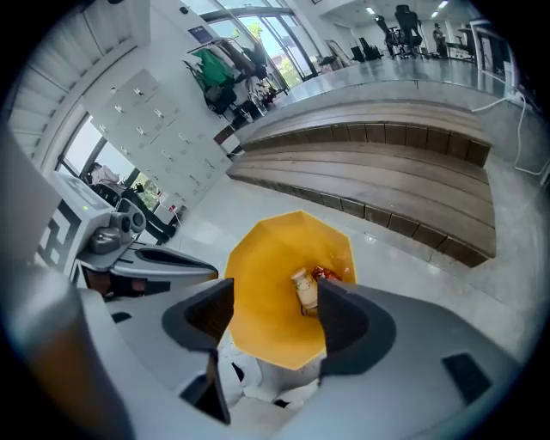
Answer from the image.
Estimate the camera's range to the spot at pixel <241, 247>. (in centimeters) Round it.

around 26 cm

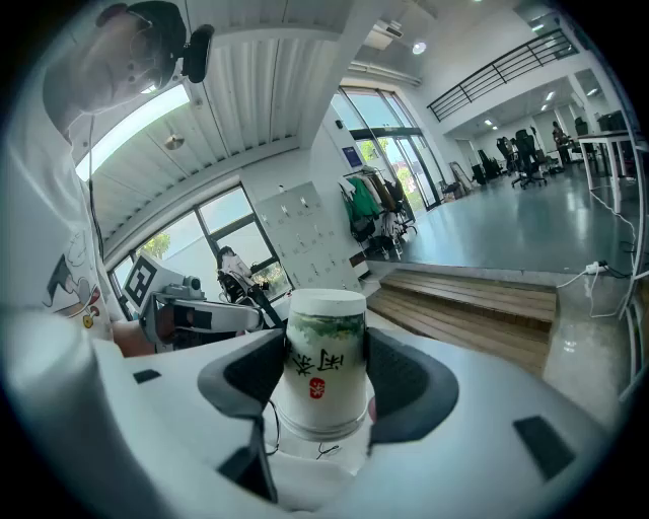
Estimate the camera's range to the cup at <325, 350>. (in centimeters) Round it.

around 8 cm

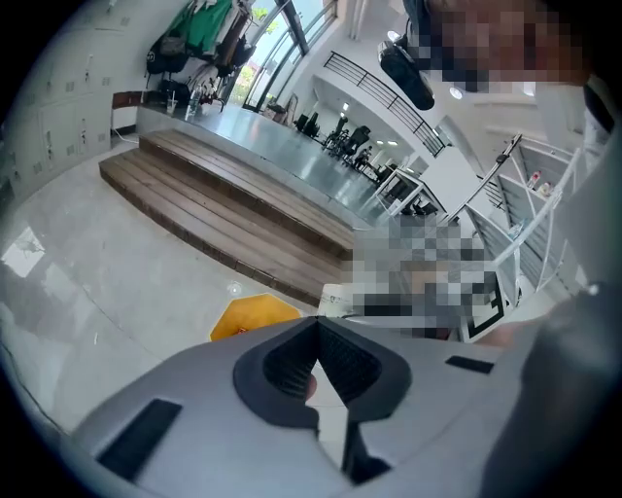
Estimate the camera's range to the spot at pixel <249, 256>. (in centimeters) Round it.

around 62 cm

